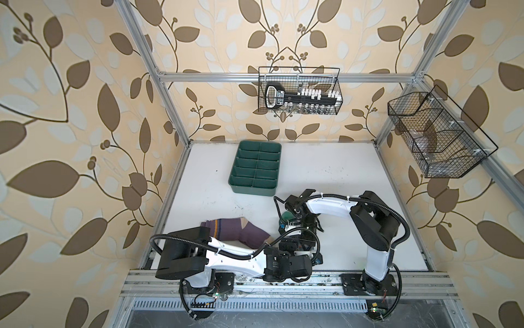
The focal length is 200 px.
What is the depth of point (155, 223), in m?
0.955
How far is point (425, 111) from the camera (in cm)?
84.8
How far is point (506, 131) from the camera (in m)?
0.584
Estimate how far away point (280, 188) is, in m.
1.042
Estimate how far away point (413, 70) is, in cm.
91.6
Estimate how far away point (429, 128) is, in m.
0.821
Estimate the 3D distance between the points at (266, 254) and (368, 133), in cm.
98.5
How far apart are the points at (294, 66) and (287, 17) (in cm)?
18.9
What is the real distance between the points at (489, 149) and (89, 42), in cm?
127.2
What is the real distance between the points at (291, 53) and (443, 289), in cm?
110.0
